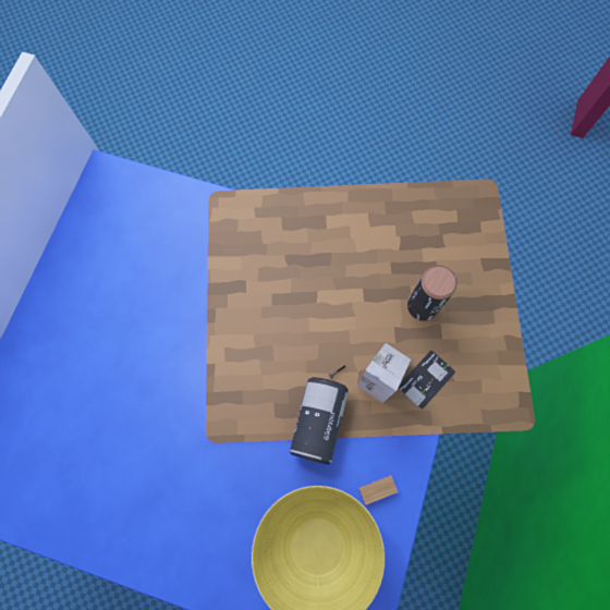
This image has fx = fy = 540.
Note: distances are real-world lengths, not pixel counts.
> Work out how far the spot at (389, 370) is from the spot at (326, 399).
106 mm
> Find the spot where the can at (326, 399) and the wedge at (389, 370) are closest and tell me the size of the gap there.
20 mm
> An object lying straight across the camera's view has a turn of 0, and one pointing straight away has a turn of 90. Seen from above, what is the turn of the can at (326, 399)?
75 degrees
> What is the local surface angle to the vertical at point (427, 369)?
90 degrees
